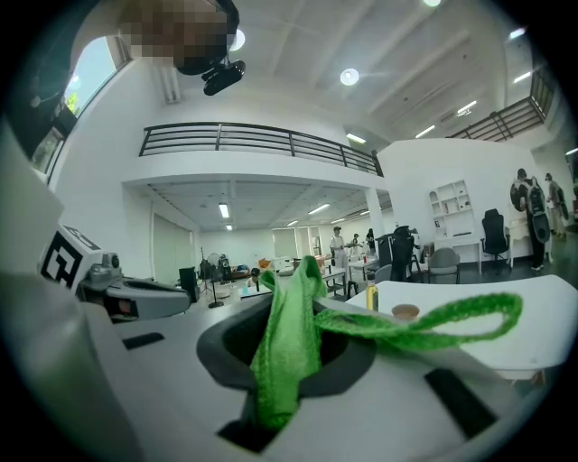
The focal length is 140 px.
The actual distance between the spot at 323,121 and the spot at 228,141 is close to 2.8 meters.
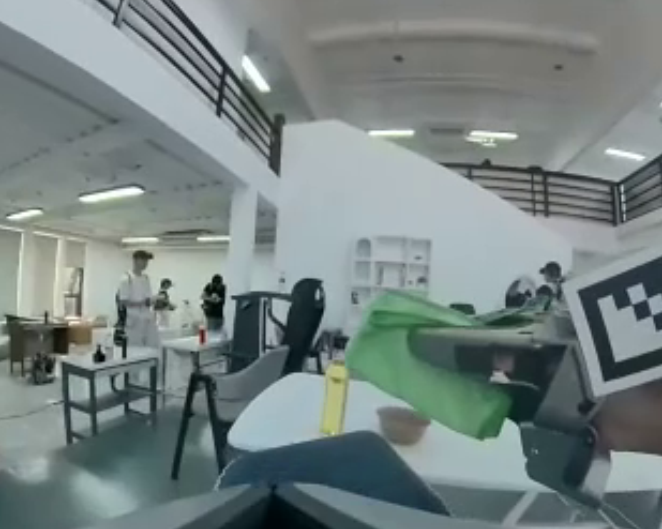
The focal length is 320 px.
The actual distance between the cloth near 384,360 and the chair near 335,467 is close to 0.2 meters.
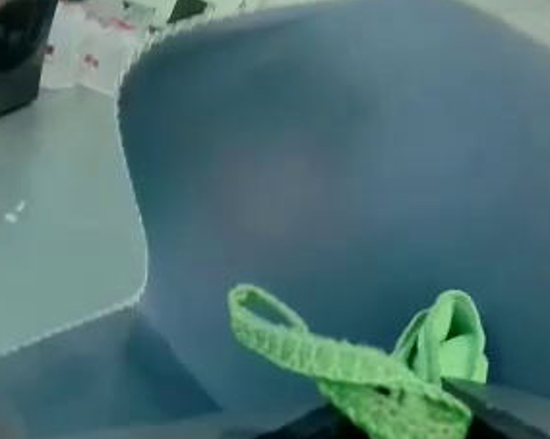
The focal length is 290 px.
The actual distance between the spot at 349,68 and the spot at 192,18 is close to 4.2 meters.
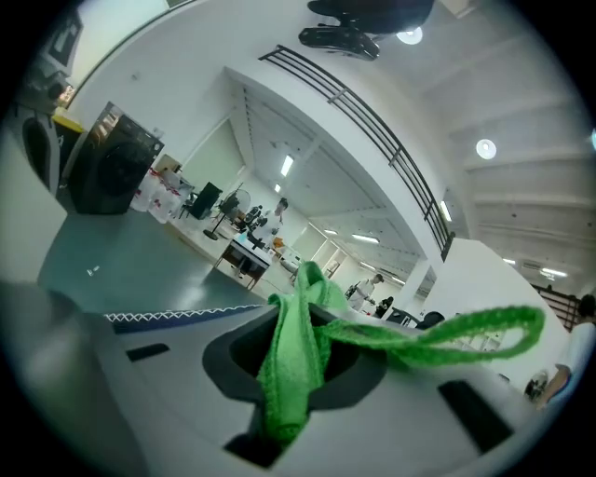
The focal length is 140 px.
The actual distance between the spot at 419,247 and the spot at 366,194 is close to 1.6 meters.
